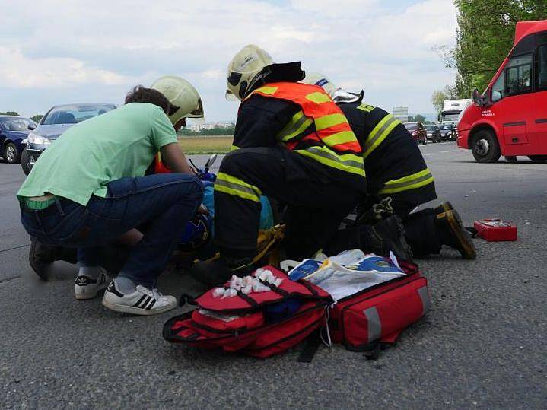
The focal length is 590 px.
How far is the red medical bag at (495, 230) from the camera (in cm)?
465.6
